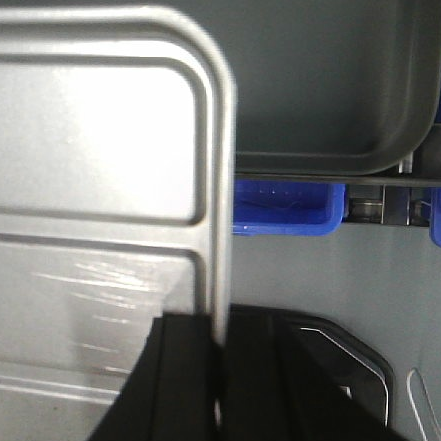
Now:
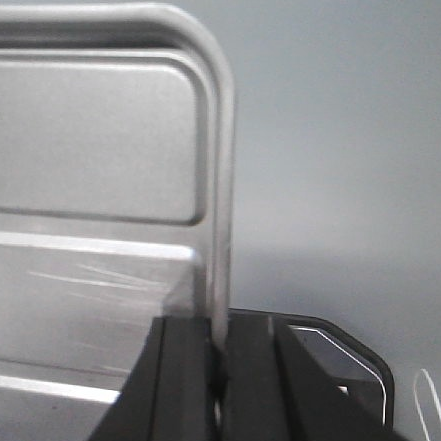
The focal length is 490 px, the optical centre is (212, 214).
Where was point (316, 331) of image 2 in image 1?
[318, 331]
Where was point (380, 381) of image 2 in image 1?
[382, 380]
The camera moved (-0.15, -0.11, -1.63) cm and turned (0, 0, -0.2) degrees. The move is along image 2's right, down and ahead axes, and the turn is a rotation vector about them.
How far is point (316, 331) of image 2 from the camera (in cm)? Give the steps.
In image 1: (318, 331)
Lens distortion: small
With the camera's turn undone = (318, 331) rotated by (0, 0, 0.2) degrees = (318, 331)
Parallax in x = 318 - 316 = 2 px, too small to triangulate
Depth ≈ 80.3 cm
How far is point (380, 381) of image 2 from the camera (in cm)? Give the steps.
In image 1: (382, 380)
Lens distortion: small
With the camera's turn undone = (382, 380) rotated by (0, 0, 0.2) degrees = (381, 381)
Parallax in x = 381 - 380 = 1 px, too small to triangulate
Depth ≈ 76.9 cm
